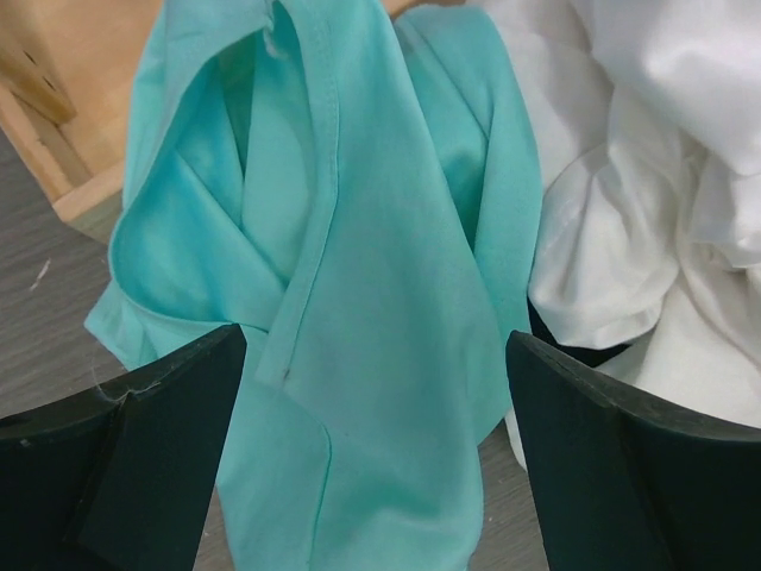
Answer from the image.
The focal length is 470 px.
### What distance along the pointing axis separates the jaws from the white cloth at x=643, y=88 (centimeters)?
Looking down the gripper's axis, the fingertips are behind the white cloth at x=643, y=88 by 4.5 cm.

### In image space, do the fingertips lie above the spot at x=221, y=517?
Yes.

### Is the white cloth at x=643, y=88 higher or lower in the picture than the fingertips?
The white cloth at x=643, y=88 is higher in the picture.

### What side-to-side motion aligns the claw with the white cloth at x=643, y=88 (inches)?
Measured sideways from the fingers, the position of the white cloth at x=643, y=88 is 3.0 in to the right.

